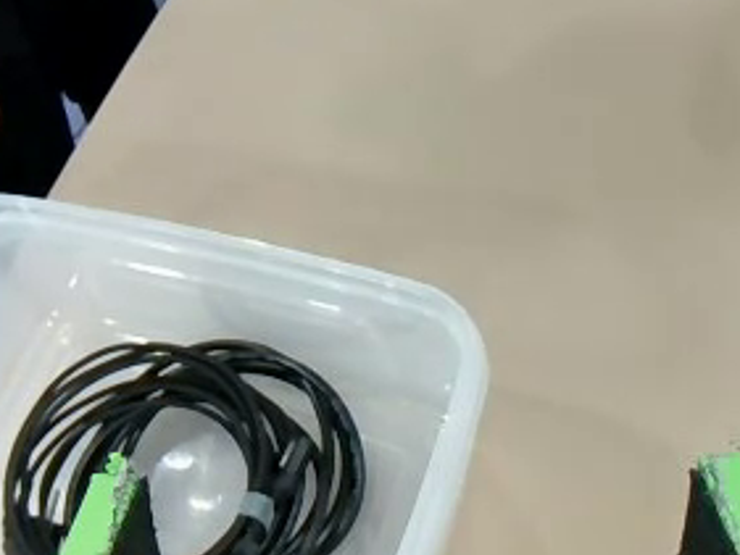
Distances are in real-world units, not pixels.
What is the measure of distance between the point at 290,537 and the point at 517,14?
1.297 feet

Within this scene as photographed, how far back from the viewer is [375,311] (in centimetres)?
44.2

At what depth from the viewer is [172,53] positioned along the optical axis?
71.8cm

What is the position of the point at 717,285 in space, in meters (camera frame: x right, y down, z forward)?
(0.195, 0.005, 0.514)

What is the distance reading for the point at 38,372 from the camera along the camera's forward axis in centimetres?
57.9

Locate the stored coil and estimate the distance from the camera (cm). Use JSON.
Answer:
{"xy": [188, 485], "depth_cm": 52.5}

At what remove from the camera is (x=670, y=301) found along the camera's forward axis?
51.7 cm

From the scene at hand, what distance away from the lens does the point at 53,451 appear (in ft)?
1.663

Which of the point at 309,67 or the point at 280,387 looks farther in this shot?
the point at 309,67

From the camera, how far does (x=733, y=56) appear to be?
589mm

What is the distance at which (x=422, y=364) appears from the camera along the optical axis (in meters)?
0.468

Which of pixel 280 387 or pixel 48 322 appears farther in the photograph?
pixel 48 322

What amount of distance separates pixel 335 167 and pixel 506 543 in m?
0.272

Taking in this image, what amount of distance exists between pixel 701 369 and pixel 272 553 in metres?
0.244

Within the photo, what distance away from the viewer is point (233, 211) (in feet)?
2.051

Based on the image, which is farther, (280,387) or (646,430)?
(280,387)

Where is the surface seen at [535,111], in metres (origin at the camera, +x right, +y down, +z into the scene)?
(0.107, -0.107, 0.604)

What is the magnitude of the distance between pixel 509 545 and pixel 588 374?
103 millimetres
